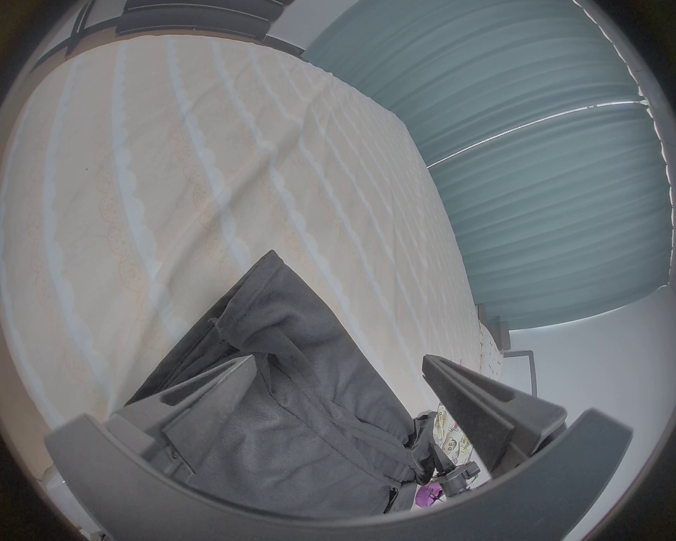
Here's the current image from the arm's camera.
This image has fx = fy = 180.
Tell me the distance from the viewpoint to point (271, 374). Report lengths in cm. approx. 13.8 cm
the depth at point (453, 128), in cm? approx. 96.9 cm
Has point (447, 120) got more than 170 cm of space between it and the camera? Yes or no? no
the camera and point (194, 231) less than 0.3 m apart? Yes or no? yes
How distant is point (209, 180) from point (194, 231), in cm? approx. 5.5 cm
